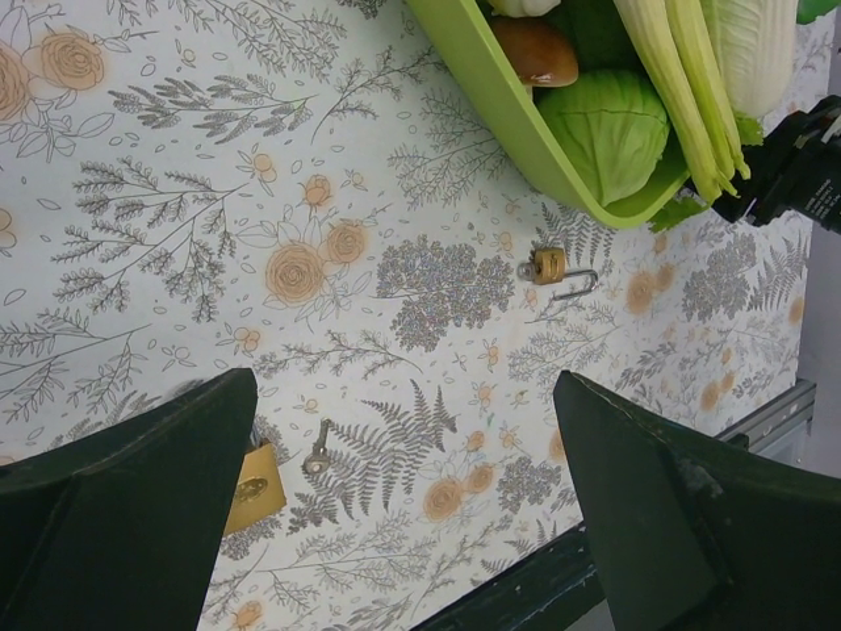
For alignment with the green tray at (456, 26), would you move the gripper left or right?
=> Right for the green tray at (456, 26).
from the fingertips, is the small brass padlock at (258, 496) under 400 mm away
=> Yes.
What is the forward (approach-axis) distance from the jaw tips to the green tray at (456, 26)?
=> Around 238 mm to go.
